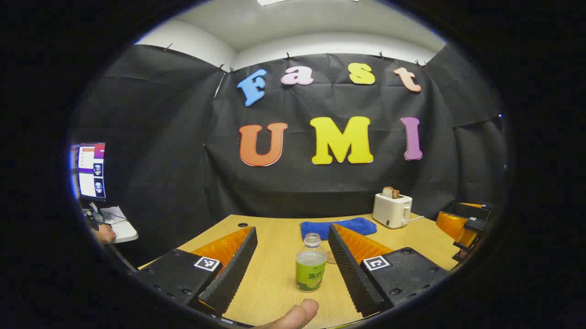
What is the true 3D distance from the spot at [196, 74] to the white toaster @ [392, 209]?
About 146.6 centimeters.
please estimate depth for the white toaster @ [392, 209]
About 48.2 centimeters.
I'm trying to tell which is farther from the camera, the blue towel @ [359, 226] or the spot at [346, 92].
The spot at [346, 92].
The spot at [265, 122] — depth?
About 78.8 centimeters.
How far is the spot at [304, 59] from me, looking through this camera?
About 76.5 centimeters.
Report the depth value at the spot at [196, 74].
About 64.7 centimeters.
